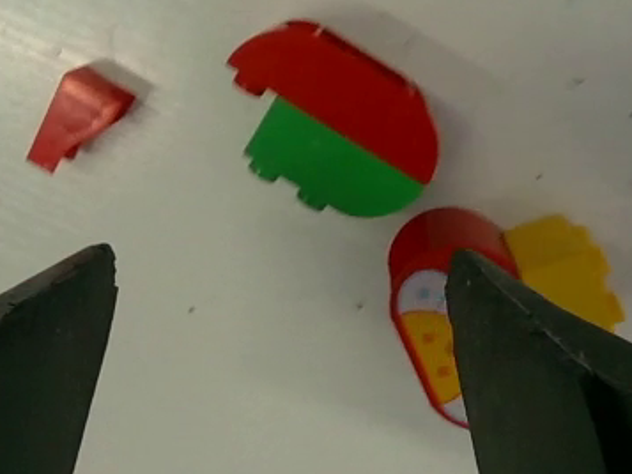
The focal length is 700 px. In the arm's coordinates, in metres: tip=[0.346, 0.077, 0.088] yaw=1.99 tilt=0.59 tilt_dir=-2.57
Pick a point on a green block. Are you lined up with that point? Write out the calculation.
Green block: pixel (337, 175)
Spot straight below the gripper: (302, 194)
Gap right in the picture ≈ 0.009 m
Gap up in the picture ≈ 0.006 m
Picture right, in the arm's axes = (cos(yaw), sin(yaw)) = (cos(1.99), sin(1.99)) = (-0.407, 0.913)
Picture up, in the arm's axes = (-sin(yaw), cos(yaw)) = (-0.913, -0.407)
Move = gap right × picture right + gap up × picture up = 0.009 × (-0.407, 0.913) + 0.006 × (-0.913, -0.407) = (-0.009, 0.006) m
New position = tip + move = (0.346, 0.077) + (-0.009, 0.006) = (0.337, 0.083) m
Length of the move = √((-0.009)² + 0.006²) = 0.011 m
Lined up (within 0.02 m)? 0.011 < 0.02, so yes
